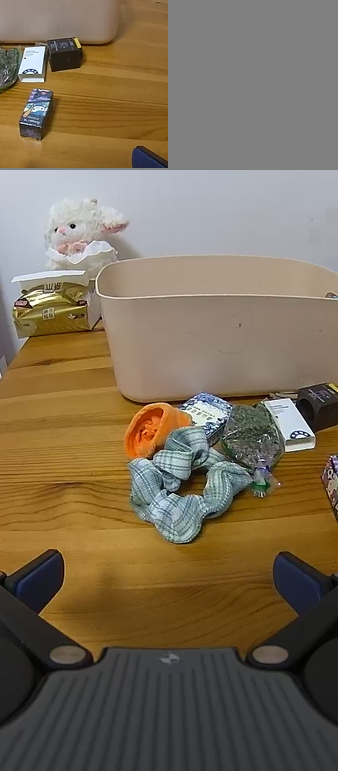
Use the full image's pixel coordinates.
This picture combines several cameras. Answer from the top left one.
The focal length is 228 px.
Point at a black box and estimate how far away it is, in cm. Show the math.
Pixel: (65, 54)
Edges: (48, 56), (83, 51)
Size in pixels = sqrt((83 - 48)^2 + (56 - 51)^2) = 35 px
Physical size ≈ 4.7 cm
Distance from the camera = focal length * physical size / size in pixels = 228 * 4.7 / 35 = 30.6 cm
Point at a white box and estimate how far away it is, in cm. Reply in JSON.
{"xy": [32, 64], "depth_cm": 30.0}
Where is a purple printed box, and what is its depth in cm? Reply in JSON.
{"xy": [36, 114], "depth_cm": 23.2}
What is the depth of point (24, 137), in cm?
24.1
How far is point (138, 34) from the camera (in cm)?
37.8
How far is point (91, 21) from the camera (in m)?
0.308
